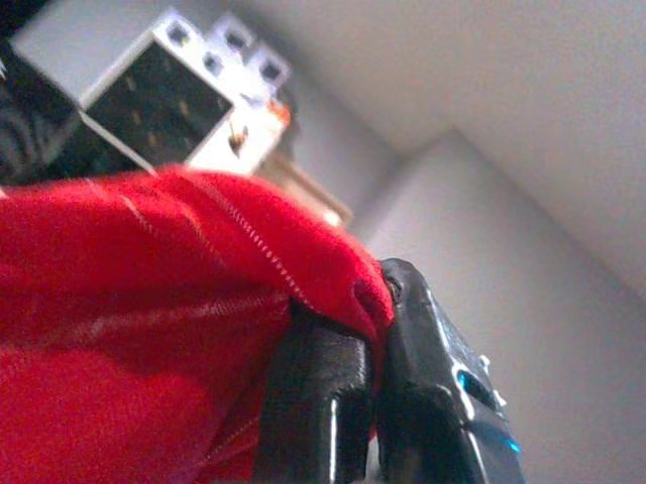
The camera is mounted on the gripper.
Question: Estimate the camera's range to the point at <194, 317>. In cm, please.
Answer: about 8.2 centimeters

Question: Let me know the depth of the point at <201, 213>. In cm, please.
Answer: about 7.6 centimeters

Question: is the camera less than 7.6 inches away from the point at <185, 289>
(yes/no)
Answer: yes

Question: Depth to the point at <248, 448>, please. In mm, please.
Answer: about 83 millimeters

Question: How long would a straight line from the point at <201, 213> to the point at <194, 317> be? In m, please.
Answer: about 0.022 meters

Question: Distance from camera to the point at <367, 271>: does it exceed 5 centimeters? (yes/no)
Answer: yes

